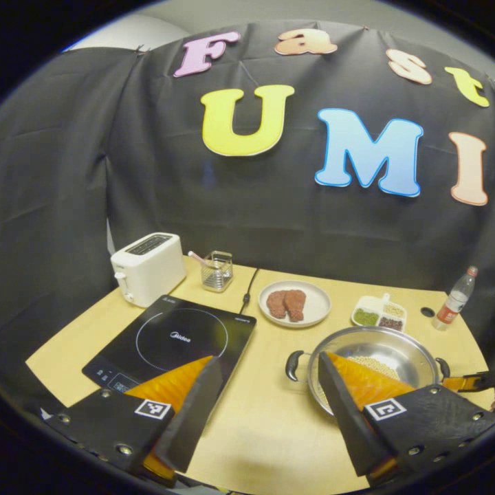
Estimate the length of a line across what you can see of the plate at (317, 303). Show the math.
Actual size ≈ 22.1 cm
Opposite edges: (258, 303), (330, 303)
Size in pixels = 330 − 258 = 72 px
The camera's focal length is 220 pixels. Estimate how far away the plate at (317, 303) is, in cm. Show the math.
Depth = focal length × actual size / size in pixels = 220 × 22.1 / 72 = 67.5 cm
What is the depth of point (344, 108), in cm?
56.0
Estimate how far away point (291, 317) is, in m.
0.58
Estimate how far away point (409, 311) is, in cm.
62.0
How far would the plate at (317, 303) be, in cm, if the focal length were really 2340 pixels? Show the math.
Depth = focal length × actual size / size in pixels = 2340 × 22.1 / 72 = 718.2 cm
